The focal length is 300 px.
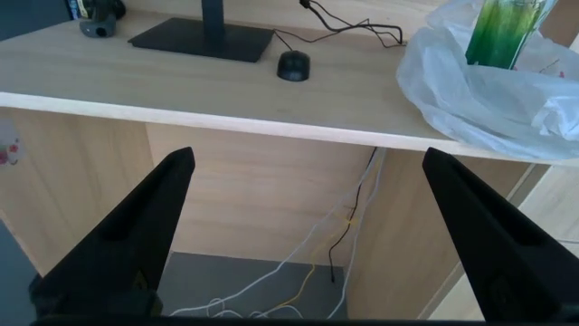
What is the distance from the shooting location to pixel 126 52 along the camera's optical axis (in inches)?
17.40

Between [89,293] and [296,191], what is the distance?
35.47 inches

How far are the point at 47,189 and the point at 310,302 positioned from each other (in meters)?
0.88

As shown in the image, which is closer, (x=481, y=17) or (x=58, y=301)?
(x=58, y=301)

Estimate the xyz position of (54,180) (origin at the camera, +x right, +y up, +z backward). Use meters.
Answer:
(-0.435, -0.023, -0.532)

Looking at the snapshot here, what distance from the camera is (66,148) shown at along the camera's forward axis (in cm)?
54.9

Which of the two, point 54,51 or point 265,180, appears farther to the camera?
point 265,180

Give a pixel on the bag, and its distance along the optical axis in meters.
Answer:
(507, 91), 0.278 meters

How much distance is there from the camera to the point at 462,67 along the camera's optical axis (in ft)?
1.05

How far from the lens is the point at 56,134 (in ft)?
1.71

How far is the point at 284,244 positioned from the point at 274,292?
0.18 meters

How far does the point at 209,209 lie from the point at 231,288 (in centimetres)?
31.7

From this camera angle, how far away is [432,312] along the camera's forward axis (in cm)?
55.8

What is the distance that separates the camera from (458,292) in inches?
20.27

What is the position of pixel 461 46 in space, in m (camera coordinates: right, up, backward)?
(0.212, 0.150, -0.358)

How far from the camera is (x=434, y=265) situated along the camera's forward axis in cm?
55.2

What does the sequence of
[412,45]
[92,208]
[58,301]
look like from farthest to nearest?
[92,208], [412,45], [58,301]

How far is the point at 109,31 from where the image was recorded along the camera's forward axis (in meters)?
0.49
